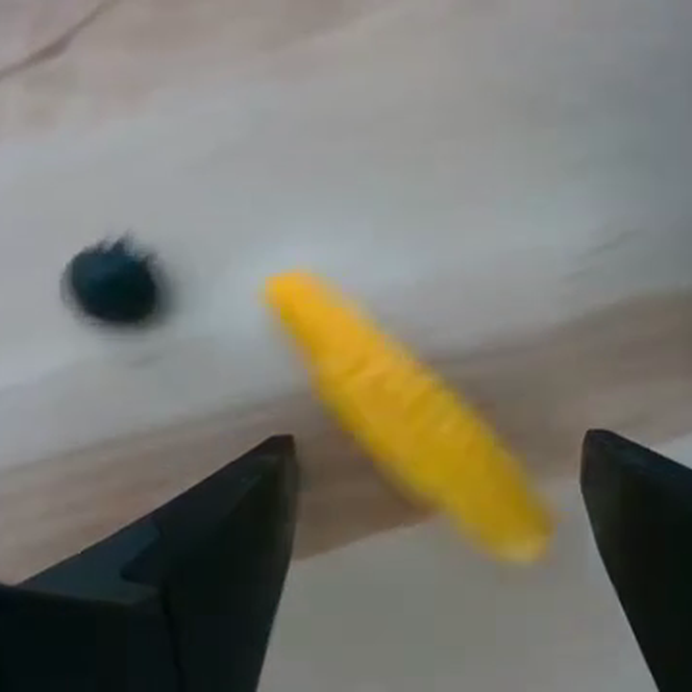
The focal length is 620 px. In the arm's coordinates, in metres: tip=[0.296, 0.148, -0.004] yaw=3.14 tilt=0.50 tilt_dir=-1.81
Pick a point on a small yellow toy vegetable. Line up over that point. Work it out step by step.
Small yellow toy vegetable: pixel (410, 412)
Going straight down, the gripper lands at: (436, 460)
Gap right in the picture ≈ -0.006 m
Gap up in the picture ≈ 0.008 m
Picture right, in the arm's axes = (cos(yaw), sin(yaw)) = (cos(3.14), sin(3.14)) = (-1.000, 0.002)
Picture up, in the arm's axes = (-sin(yaw), cos(yaw)) = (-0.002, -1.000)
Move = gap right × picture right + gap up × picture up = -0.006 × (-1.000, 0.002) + 0.008 × (-0.002, -1.000) = (0.006, -0.008) m
Goal = tip + move = (0.296, 0.148) + (0.006, -0.008) = (0.302, 0.140) m
Length of the move = √(0.006² + (-0.008)²) = 0.010 m
Already lined up (within 0.02 m)? 0.010 < 0.02, so yes
